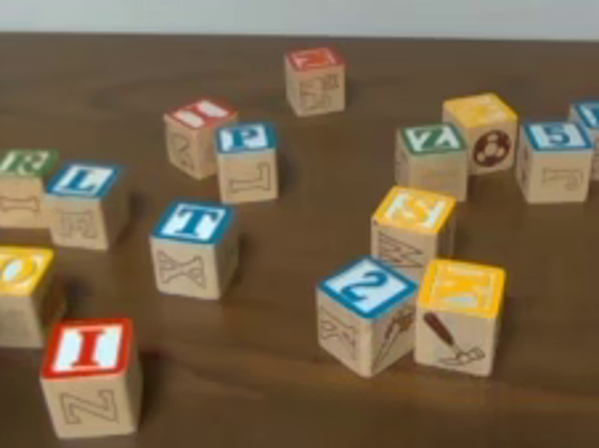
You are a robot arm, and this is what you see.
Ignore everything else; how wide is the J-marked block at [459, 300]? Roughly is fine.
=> 3 centimetres
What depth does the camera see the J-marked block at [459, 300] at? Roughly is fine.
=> 32 centimetres
